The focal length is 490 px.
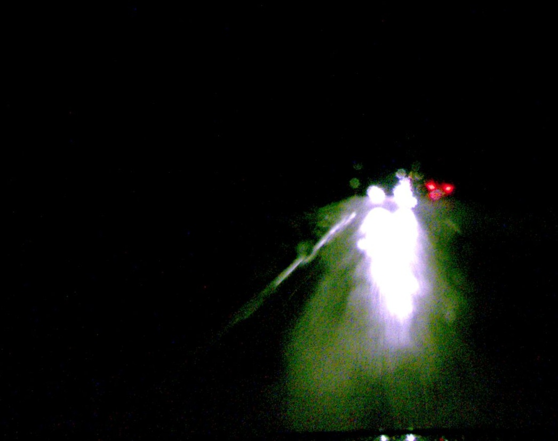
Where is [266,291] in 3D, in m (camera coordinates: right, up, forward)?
(-0.14, -1.00, 7.12)

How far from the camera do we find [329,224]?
15870 mm

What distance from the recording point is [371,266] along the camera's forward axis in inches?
370

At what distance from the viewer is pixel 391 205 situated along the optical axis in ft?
90.9

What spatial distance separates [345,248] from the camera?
470 inches

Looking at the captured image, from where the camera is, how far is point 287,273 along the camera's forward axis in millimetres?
8485

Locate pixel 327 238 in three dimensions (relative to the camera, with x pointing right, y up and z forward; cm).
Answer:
(134, -51, 1343)

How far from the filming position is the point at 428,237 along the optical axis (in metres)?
13.3

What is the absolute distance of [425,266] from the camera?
352 inches

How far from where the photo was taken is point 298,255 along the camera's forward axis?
33.4 ft

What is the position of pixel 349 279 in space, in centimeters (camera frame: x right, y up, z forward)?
(123, -102, 841)

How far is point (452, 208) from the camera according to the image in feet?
82.3
